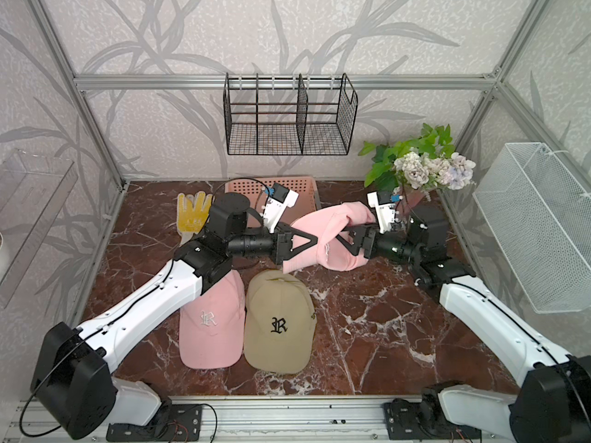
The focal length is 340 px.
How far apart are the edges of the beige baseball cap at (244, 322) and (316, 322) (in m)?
0.187
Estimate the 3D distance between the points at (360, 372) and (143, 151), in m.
0.949
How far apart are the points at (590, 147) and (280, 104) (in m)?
0.745
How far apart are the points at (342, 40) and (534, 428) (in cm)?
87.6
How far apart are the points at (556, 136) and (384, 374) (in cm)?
69.6
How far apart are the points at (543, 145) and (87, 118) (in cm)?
121.2
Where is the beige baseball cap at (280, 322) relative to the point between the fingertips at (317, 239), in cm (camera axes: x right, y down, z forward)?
-6.8, 21.6, 14.4
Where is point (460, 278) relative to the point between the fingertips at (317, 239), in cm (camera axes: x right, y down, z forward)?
22.9, 5.7, -10.6
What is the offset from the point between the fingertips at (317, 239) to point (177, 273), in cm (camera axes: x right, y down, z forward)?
-24.3, 4.0, -15.2
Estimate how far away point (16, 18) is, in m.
0.771
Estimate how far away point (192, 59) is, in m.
0.931
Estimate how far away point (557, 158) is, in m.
0.749
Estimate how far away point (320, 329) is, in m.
0.889
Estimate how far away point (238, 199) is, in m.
0.594
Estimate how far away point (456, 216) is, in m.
1.185
